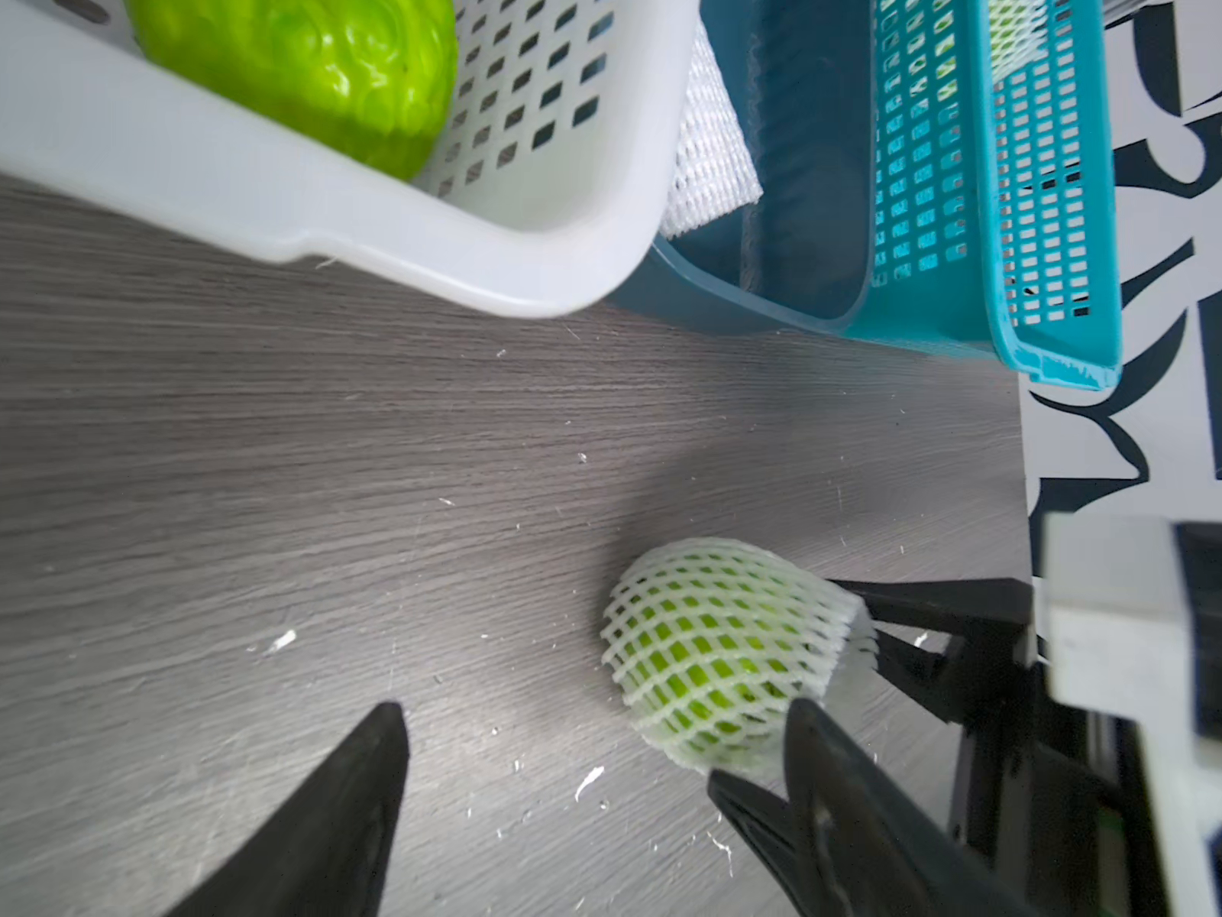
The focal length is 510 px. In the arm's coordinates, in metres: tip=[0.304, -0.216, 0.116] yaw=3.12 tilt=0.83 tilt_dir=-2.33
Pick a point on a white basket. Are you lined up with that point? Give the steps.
White basket: at (24, 87)
Spot straight below the gripper: (414, 626)
Gap right in the picture ~ -0.077 m
Gap up in the picture ~ 0.079 m
Picture right, in the arm's axes = (cos(yaw), sin(yaw)) = (cos(3.12), sin(3.12)) = (-1.000, 0.022)
Picture up, in the arm's axes = (-sin(yaw), cos(yaw)) = (-0.022, -1.000)
Move = gap right * picture right + gap up * picture up = -0.077 * (-1.000, 0.022) + 0.079 * (-0.022, -1.000) = (0.075, -0.081) m
Goal = tip + move = (0.304, -0.216) + (0.075, -0.081) = (0.379, -0.297) m
Distance to move = sqrt(0.075**2 + (-0.081)**2) = 0.110 m
Lined up (within 0.02 m)? 0.110 >= 0.02, so no
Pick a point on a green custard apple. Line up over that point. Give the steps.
Green custard apple: at (345, 68)
Spot straight below the gripper: (414, 626)
Gap right in the picture ~ -0.041 m
Gap up in the picture ~ 0.123 m
Picture right, in the arm's axes = (cos(yaw), sin(yaw)) = (cos(3.12), sin(3.12)) = (-1.000, 0.022)
Picture up, in the arm's axes = (-sin(yaw), cos(yaw)) = (-0.022, -1.000)
Move = gap right * picture right + gap up * picture up = -0.041 * (-1.000, 0.022) + 0.123 * (-0.022, -1.000) = (0.038, -0.124) m
Goal = tip + move = (0.304, -0.216) + (0.038, -0.124) = (0.342, -0.340) m
Distance to move = sqrt(0.038**2 + (-0.124)**2) = 0.130 m
Lined up to begin with (within 0.02 m)? 0.130 >= 0.02, so no
